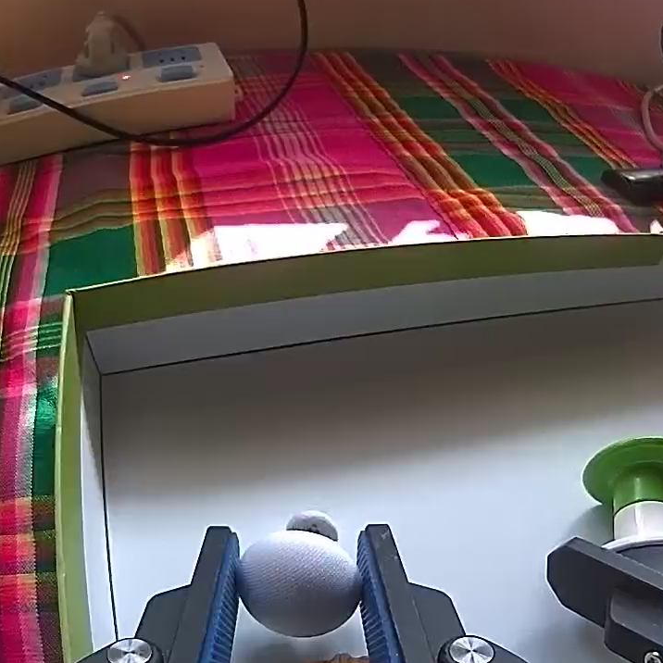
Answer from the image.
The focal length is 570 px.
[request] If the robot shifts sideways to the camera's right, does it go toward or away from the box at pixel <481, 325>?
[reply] toward
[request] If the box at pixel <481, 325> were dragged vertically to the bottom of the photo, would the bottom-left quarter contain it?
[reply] no
